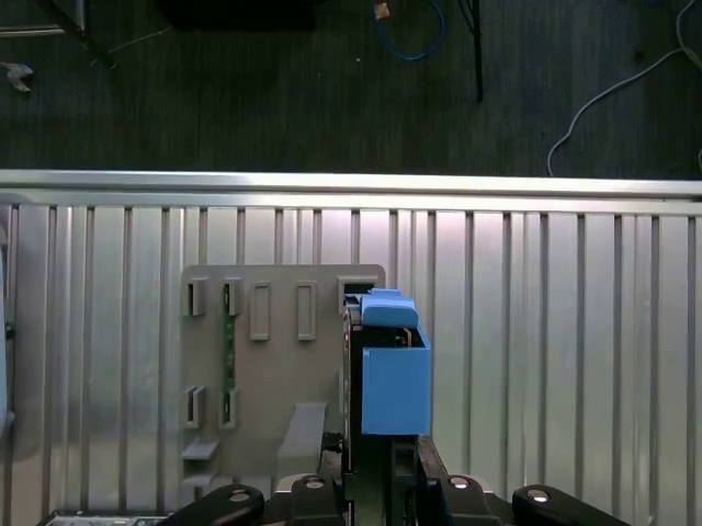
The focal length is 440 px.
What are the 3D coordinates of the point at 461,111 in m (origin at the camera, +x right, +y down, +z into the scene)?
(0.324, -0.465, 1.276)

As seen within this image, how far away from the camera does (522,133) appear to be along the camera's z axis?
4.196 ft

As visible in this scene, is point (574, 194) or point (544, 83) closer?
point (574, 194)

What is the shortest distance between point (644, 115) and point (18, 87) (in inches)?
72.92

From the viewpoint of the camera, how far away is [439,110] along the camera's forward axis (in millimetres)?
1274

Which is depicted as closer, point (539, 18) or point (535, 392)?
point (535, 392)

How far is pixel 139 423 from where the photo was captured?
447 mm

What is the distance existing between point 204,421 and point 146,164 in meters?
1.05

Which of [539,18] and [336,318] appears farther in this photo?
[539,18]

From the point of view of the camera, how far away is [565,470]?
17.80 inches

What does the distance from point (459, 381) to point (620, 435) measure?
18.2cm

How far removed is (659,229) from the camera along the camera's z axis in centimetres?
45.6

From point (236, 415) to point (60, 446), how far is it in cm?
19.6

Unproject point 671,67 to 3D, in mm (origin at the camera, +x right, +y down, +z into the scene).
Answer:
(966, -607, 1295)

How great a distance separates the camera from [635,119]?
1.29 meters

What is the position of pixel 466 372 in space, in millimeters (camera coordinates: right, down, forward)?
(120, 108, 452)

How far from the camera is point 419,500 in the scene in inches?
4.78

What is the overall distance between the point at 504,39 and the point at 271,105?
2.364 ft

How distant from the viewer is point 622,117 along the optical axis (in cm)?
128.8

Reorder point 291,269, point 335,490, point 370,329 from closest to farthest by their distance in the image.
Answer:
point 335,490 → point 370,329 → point 291,269

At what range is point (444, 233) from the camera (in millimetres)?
453

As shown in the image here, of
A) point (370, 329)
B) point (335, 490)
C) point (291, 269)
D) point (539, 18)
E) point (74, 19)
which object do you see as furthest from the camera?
point (539, 18)

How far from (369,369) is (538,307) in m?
0.38
